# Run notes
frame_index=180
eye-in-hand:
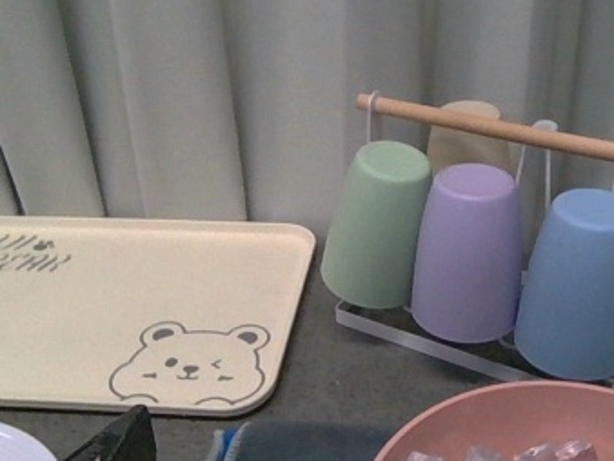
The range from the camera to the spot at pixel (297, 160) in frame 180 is 70.2 cm.
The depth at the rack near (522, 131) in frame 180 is 51.5 cm.
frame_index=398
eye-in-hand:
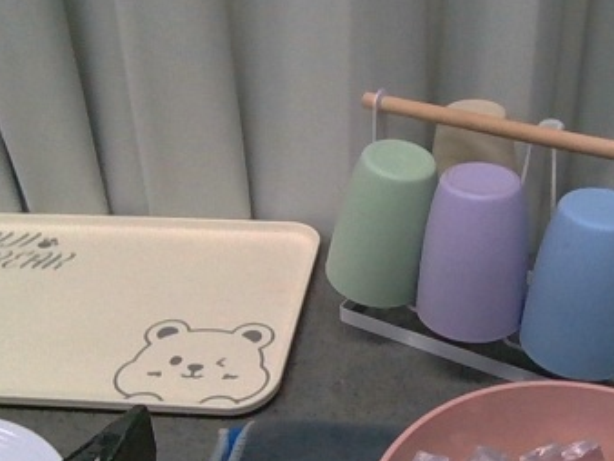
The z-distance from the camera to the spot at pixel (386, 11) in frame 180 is 61.3 cm.
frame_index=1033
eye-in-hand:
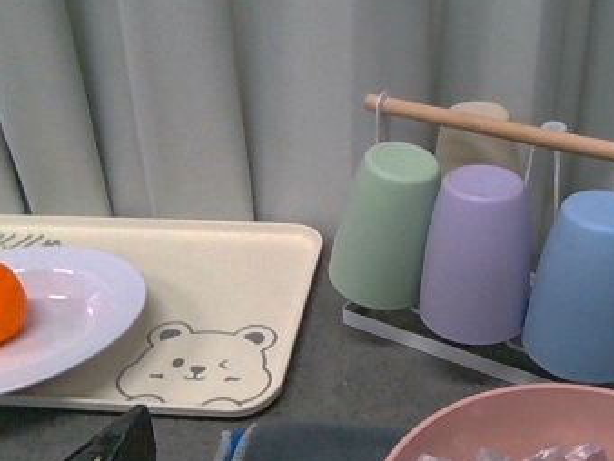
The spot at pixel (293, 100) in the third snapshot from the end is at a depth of 67.0 cm.
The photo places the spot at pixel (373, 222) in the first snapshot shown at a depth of 50.0 cm.
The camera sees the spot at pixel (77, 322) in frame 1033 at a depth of 61.2 cm.
